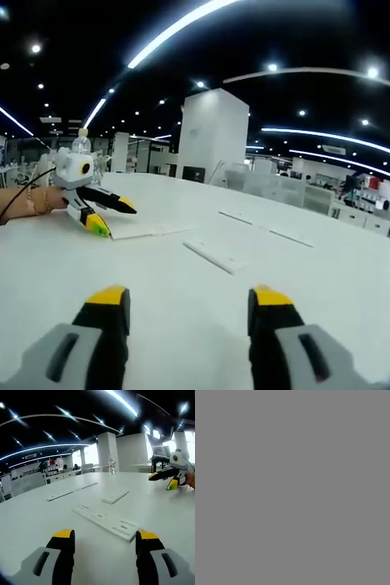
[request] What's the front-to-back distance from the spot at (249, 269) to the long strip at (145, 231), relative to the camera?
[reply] 8.9 centimeters farther.
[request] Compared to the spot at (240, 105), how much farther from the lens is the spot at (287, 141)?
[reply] Looks like 193.7 centimeters.
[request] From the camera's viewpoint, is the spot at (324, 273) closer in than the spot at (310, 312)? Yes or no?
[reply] no
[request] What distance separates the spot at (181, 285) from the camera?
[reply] The depth is 17.1 centimeters.
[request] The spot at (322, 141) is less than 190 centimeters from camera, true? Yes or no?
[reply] no
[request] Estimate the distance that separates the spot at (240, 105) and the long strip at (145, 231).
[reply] They're about 348.0 centimeters apart.
